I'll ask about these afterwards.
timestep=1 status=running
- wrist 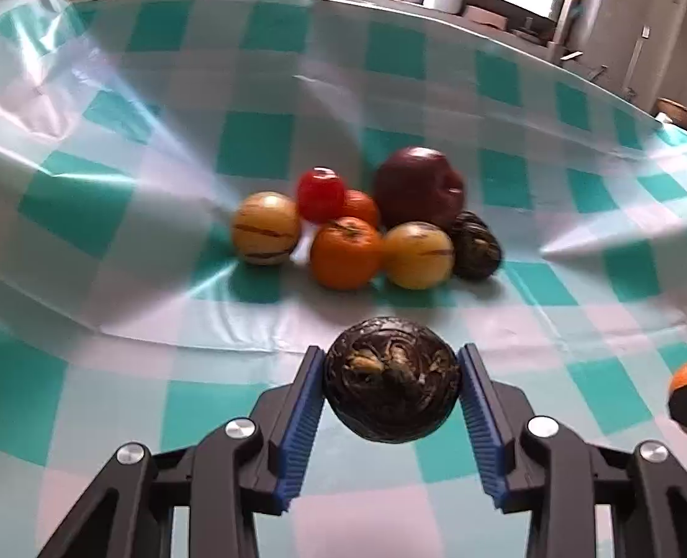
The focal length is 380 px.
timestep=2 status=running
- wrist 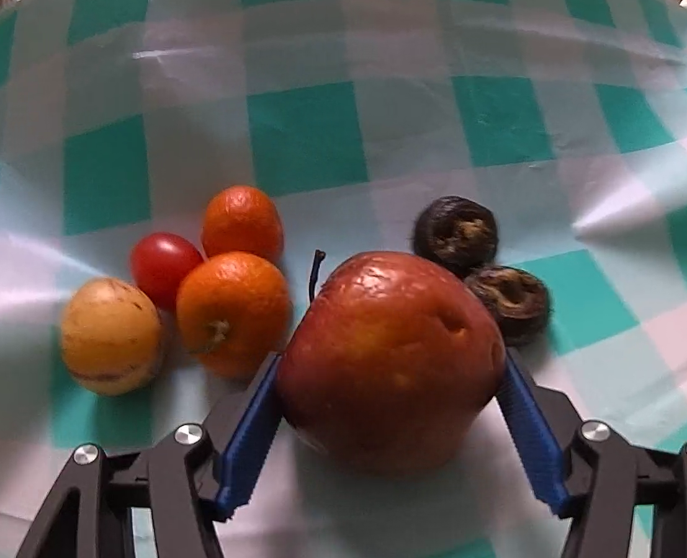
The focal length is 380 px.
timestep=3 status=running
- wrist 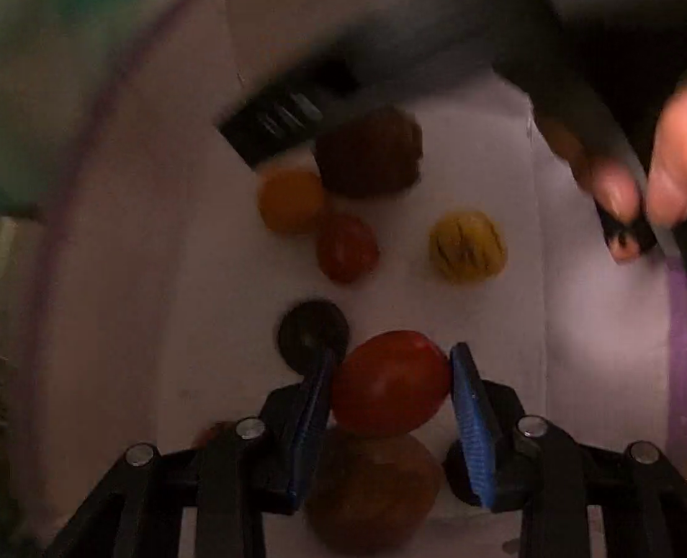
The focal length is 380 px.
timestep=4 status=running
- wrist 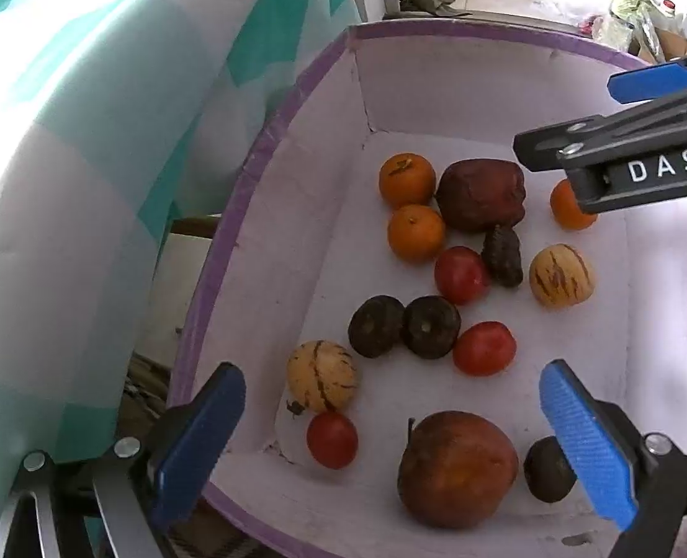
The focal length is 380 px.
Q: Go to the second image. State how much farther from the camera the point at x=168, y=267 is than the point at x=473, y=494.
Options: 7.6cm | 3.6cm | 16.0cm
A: 3.6cm
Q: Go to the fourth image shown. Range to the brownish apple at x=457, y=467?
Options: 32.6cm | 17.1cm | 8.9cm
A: 17.1cm
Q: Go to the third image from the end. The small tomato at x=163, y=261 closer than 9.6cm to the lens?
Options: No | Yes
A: No
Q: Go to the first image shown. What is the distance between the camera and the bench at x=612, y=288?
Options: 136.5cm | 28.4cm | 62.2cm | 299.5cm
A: 28.4cm
